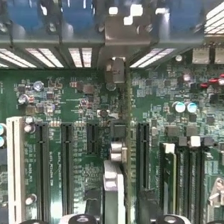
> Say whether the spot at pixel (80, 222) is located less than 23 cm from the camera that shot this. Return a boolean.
True
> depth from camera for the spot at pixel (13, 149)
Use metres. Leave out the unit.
0.213
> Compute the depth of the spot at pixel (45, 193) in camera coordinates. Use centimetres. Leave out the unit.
22.6
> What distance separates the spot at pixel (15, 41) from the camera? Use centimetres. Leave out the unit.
11.7
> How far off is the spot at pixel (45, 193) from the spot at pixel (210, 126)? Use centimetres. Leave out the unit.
14.8
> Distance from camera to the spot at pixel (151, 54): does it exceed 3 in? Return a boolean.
True
